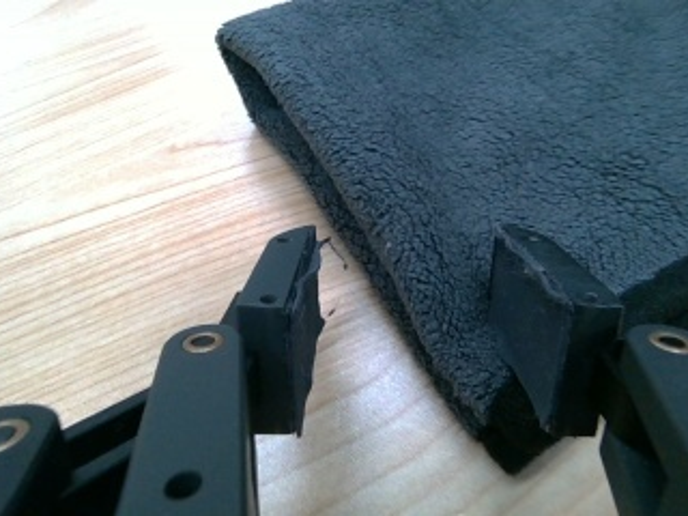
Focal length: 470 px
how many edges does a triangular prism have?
Nine edges.

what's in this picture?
A black two-finger gripper positioned at the corner of a dark plush cloth on a pale wooden surface.

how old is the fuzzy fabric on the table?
Can't tell from a photo.

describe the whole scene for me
A dark, fuzzy, folded cloth lies on a light wood-grain surface. Two black gripper fingers with worn pads reach in from the bottom of the view, the right one against the cloth and the left one over bare wood.

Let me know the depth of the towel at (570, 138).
125 mm

